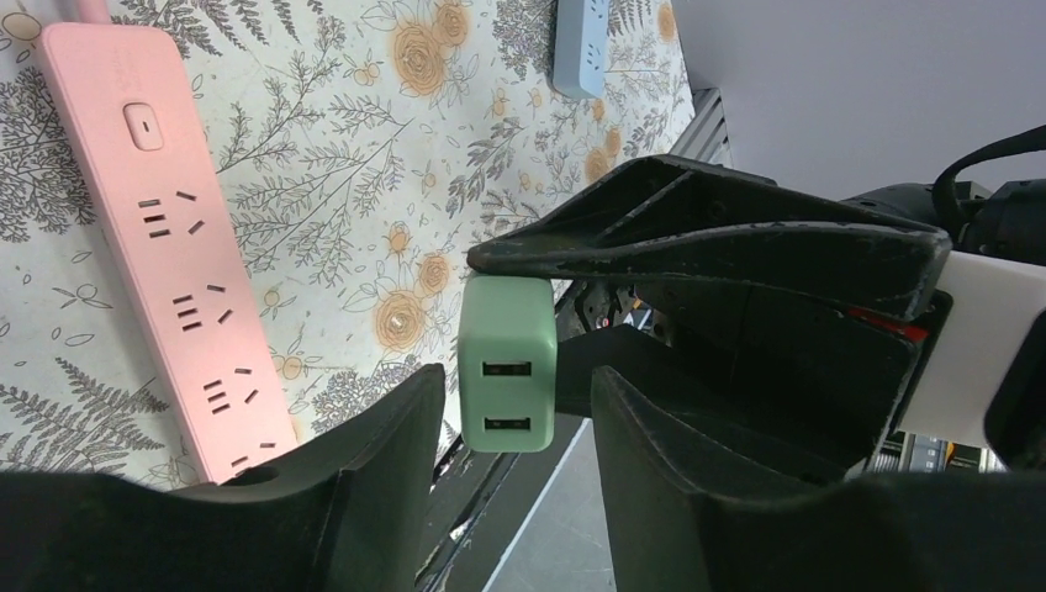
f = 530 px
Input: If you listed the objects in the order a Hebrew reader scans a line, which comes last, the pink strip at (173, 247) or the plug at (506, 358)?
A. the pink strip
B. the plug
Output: A
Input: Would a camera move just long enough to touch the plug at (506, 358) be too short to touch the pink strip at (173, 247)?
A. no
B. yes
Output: B
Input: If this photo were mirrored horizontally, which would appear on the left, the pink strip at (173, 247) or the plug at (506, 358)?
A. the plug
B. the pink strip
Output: A
